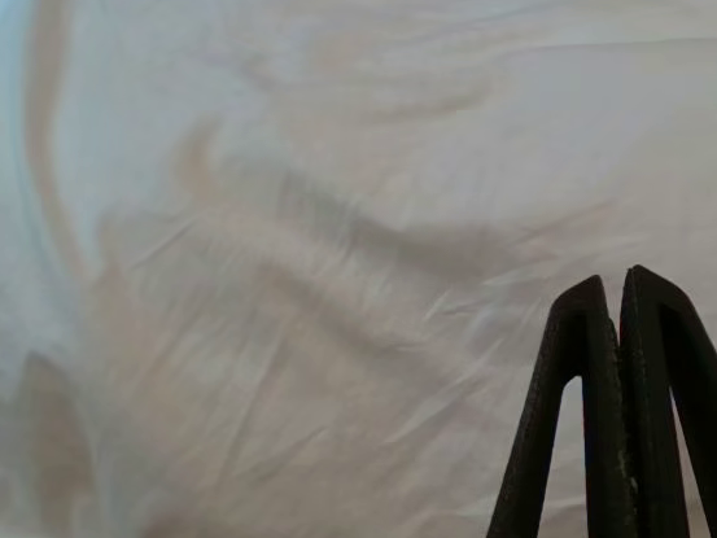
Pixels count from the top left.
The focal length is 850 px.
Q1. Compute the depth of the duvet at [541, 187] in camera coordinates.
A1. about 35.7 centimetres

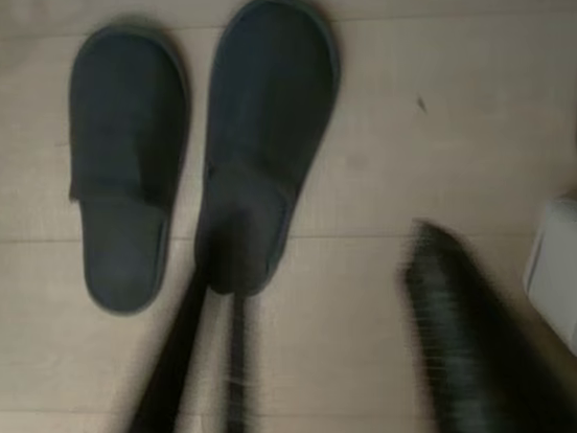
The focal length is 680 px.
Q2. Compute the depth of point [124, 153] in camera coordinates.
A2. about 66.2 centimetres

